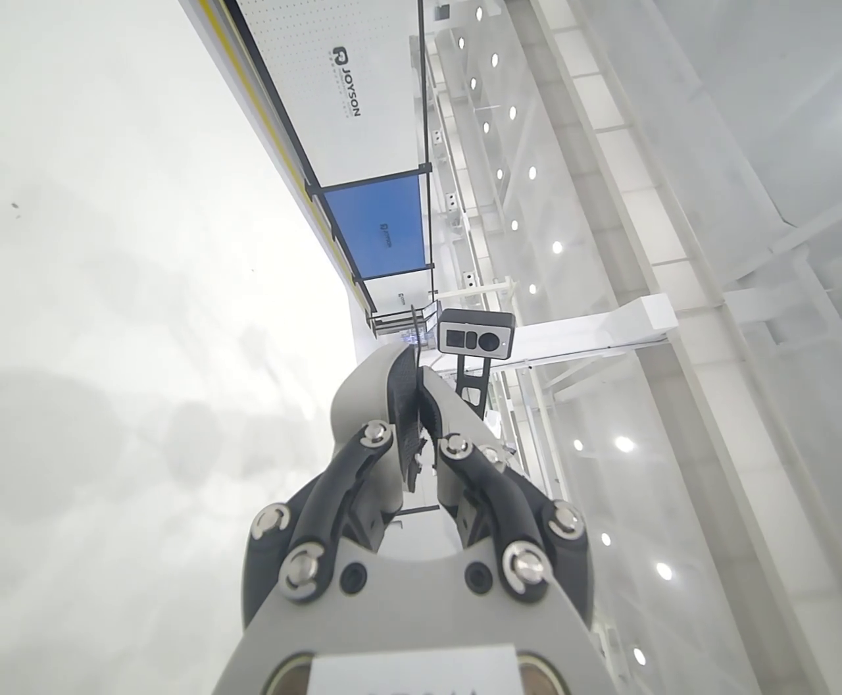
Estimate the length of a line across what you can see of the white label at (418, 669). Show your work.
Physical size ≈ 3.4 cm
Endpoints: (311, 669), (518, 669)
Size in the image = 518 - 311 = 207 px
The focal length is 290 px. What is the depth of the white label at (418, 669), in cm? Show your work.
Distance = focal length × physical size / size in the image = 290 × 3.4 / 207 = 4.8 cm
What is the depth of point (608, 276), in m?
3.452
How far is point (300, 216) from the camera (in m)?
0.494
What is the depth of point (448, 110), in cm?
520.6
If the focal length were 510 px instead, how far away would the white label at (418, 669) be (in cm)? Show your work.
Distance = focal length × physical size / size in the image = 510 × 3.4 / 207 = 8.4 cm
